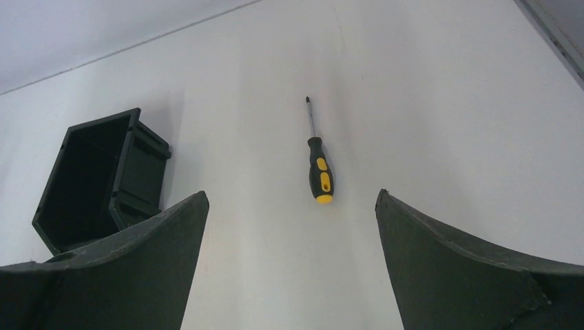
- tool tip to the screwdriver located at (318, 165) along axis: 12.0cm
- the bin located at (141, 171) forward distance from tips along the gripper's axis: 14.0cm
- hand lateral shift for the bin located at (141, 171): left: 18.5cm
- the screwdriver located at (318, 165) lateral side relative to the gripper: right
